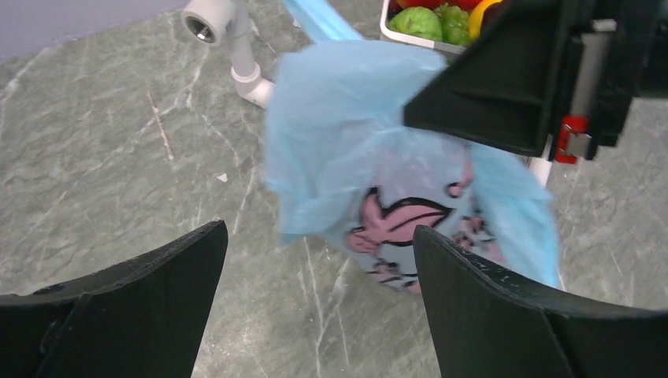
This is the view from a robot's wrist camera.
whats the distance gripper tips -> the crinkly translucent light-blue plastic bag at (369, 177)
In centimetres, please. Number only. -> 7.6
